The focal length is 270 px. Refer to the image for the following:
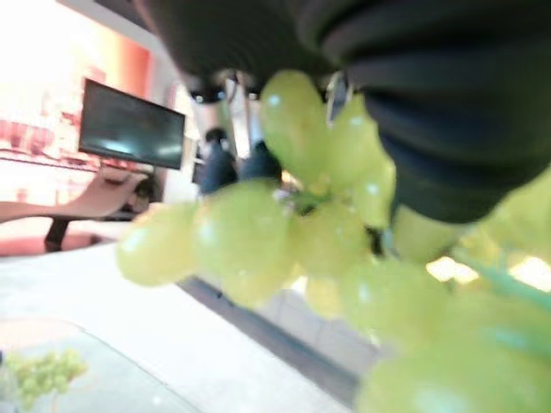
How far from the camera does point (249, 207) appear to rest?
2.97 inches

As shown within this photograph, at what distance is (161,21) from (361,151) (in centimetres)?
5.3

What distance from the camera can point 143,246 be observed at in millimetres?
73

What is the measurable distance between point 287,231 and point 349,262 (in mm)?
20

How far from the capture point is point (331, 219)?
79mm

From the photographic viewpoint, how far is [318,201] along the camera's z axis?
0.266 ft

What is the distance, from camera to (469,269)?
7.6 centimetres

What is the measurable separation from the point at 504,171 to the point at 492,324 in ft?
0.21

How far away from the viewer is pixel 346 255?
0.08m

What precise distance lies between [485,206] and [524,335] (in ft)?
0.18

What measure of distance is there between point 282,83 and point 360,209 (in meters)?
0.04

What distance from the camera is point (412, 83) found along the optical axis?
0.145 feet

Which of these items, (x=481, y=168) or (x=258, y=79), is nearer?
(x=481, y=168)

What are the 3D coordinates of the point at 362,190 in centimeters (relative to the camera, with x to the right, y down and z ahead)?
(2.1, -0.8, 7.3)

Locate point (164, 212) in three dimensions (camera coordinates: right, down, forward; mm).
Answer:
(-35, -2, 79)

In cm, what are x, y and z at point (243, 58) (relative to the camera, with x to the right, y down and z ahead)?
(-0.9, -3.8, 6.3)

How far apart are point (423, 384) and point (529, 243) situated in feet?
0.17

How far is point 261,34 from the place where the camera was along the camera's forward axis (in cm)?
5.6

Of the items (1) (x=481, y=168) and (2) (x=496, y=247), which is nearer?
(1) (x=481, y=168)

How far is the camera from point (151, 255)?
0.239ft
